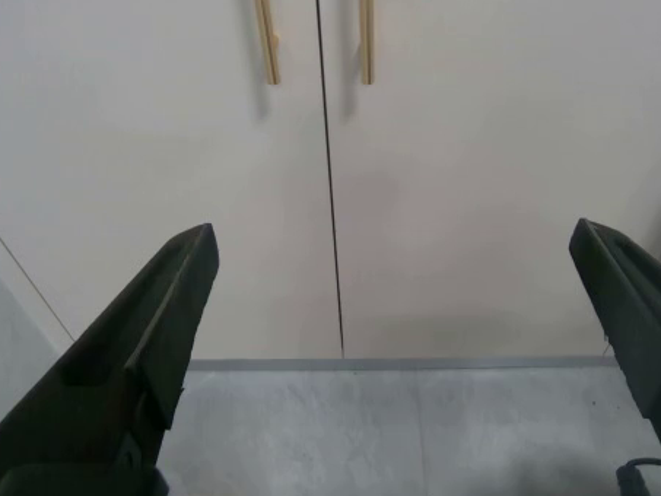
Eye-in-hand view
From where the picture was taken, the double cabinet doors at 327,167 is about 49.5cm away.
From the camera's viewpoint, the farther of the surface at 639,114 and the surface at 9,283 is the surface at 9,283.
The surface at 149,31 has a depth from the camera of 41.6cm.
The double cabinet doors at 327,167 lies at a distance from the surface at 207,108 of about 12.6cm.
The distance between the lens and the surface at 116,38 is 42.3cm.
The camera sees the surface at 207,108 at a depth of 46.0cm.
